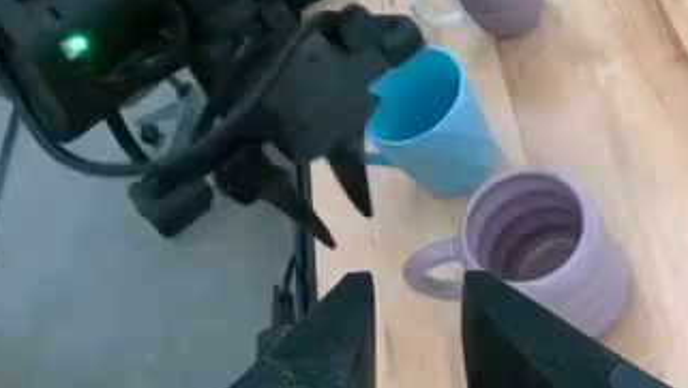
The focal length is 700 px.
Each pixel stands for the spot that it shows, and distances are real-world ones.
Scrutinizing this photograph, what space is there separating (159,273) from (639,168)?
1.613 m

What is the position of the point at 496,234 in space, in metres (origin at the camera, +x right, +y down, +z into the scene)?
(0.094, 0.025, 0.428)

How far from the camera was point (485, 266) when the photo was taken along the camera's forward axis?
1.401 feet

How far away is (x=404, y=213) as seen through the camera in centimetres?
58.3

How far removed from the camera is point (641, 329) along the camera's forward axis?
1.458 ft

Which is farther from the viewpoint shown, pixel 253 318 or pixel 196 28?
pixel 253 318

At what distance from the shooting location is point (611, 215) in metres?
0.491

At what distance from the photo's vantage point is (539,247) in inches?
17.58

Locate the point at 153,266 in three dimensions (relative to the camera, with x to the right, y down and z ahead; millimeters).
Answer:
(-530, 202, 1952)

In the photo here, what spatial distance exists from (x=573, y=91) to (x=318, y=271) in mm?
259

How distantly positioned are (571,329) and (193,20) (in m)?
0.277

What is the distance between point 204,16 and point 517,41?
0.365 m

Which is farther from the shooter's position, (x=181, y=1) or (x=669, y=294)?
(x=669, y=294)

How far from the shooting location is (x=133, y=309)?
6.262ft

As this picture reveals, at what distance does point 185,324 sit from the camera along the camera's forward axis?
1.787m

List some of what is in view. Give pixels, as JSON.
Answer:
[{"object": "blue mug", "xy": [427, 123]}]

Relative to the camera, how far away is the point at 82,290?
204.7 centimetres

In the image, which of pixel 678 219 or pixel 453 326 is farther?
pixel 453 326
